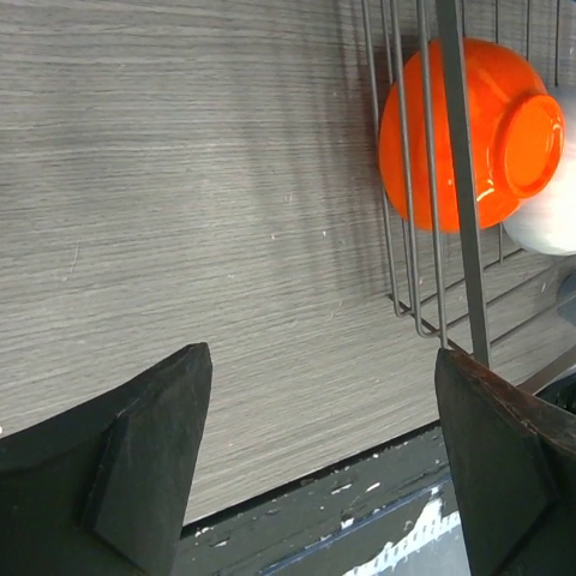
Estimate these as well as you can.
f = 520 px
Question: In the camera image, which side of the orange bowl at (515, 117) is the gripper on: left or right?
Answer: Left.

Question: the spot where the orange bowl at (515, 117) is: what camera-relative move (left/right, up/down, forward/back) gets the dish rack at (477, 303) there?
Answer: 2.3 centimetres right / 8.9 centimetres up / 1.5 centimetres forward.

